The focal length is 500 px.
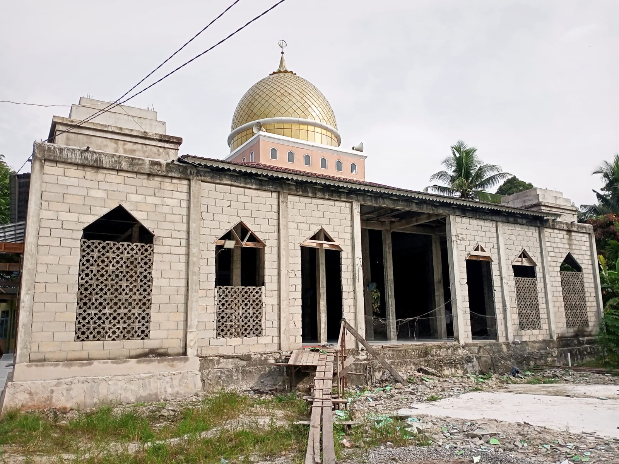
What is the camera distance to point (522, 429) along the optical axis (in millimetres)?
6480

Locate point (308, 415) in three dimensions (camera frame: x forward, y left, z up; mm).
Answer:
(7738, 15, -2849)

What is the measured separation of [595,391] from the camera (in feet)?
33.1

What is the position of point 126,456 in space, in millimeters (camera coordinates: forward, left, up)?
(5375, 1971, -2412)

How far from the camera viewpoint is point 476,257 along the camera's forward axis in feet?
44.1

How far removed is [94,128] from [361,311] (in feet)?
21.8

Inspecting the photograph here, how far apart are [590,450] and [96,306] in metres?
7.51

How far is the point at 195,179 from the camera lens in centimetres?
970

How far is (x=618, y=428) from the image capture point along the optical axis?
658 cm

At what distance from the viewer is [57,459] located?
5.55 meters

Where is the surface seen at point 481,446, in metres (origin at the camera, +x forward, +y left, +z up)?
(5.94, -2.04, -2.54)

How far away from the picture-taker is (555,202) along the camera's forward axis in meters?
16.6

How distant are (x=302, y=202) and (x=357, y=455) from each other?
6251mm

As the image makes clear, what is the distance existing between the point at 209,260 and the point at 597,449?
6831 millimetres

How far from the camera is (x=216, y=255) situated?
10047 mm

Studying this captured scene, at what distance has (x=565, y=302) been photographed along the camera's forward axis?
1518 cm

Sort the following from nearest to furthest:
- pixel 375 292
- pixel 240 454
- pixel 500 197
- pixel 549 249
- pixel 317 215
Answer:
pixel 240 454, pixel 317 215, pixel 549 249, pixel 375 292, pixel 500 197

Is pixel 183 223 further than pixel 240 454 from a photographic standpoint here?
Yes

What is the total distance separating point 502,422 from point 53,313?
706 cm

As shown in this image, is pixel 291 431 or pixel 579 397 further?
pixel 579 397

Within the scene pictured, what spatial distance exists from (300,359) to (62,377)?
13.5 feet

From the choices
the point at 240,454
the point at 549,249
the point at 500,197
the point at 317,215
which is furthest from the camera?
the point at 500,197

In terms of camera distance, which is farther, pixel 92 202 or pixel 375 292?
pixel 375 292
